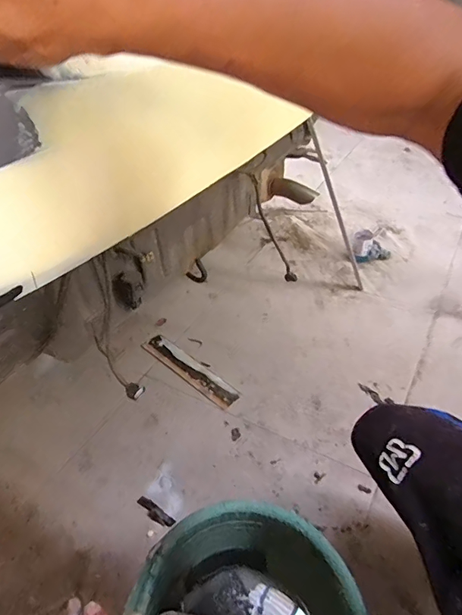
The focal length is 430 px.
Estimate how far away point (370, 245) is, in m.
1.379
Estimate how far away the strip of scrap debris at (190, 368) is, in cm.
112.8
